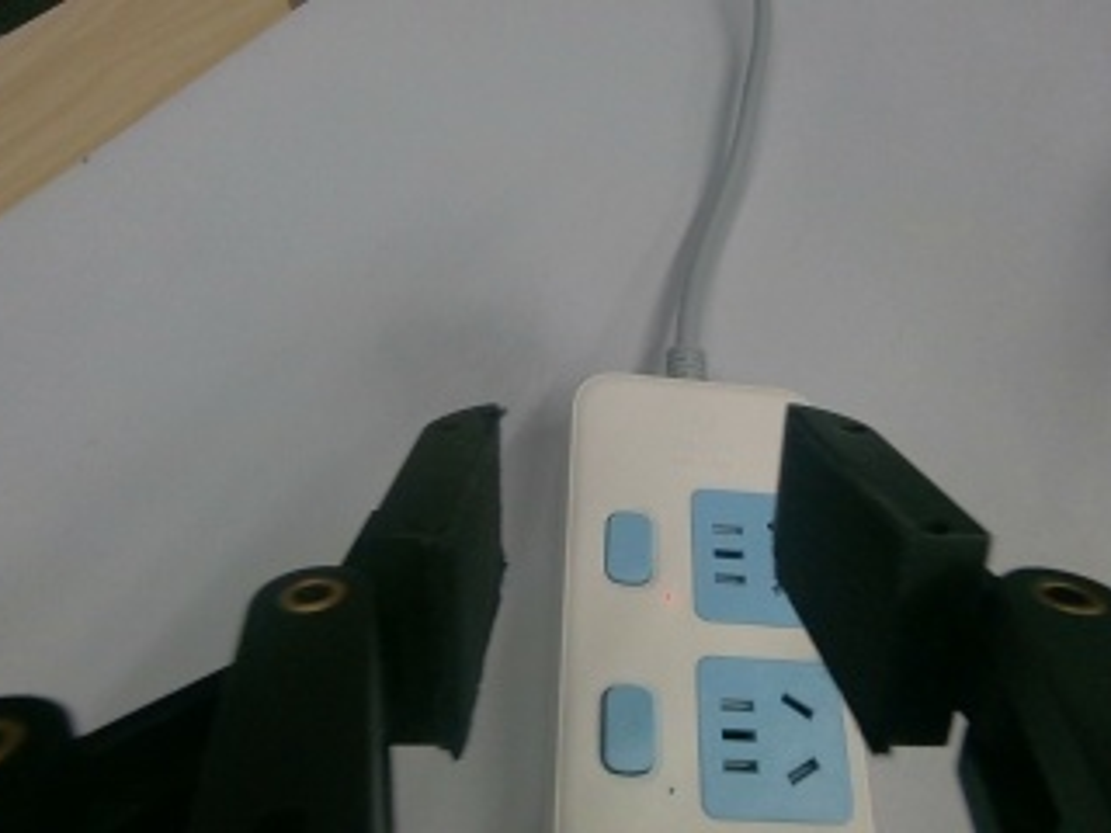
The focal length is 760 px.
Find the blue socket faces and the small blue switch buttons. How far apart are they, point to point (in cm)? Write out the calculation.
Blue socket faces: pixel (758, 692), depth ≈ 17.5 cm
Small blue switch buttons: pixel (630, 543), depth ≈ 18.8 cm
Offset across the image ≈ 4.4 cm
Depth offset = 18.8 − 17.5 = 1.3 cm
Total distance = √(offset across the image² + depth offset²) = √(4.4² + 1.3²) = 4.6 cm
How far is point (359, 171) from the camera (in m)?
0.271
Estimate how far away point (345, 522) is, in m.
0.212
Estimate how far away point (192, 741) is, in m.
0.064
